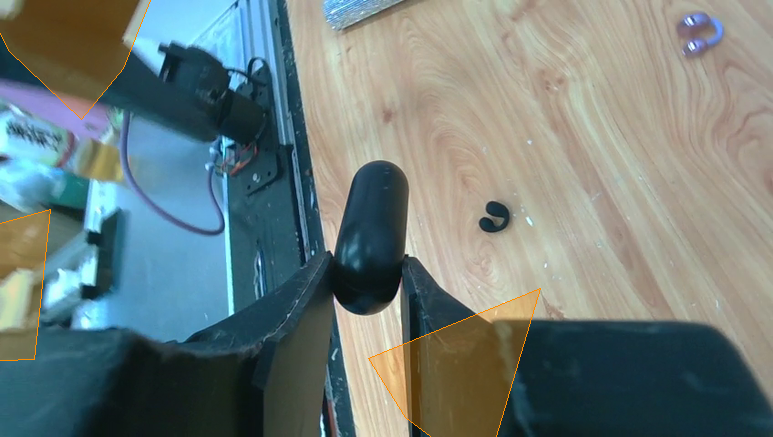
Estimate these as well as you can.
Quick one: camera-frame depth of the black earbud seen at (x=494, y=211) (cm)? About 32.7 cm from the camera.
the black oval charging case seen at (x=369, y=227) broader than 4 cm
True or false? False.
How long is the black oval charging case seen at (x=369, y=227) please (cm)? It comes to about 6.0 cm.
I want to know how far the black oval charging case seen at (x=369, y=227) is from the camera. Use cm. I'd estimate 13.1 cm.
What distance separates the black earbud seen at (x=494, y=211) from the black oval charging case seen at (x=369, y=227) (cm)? I get 22.0 cm.
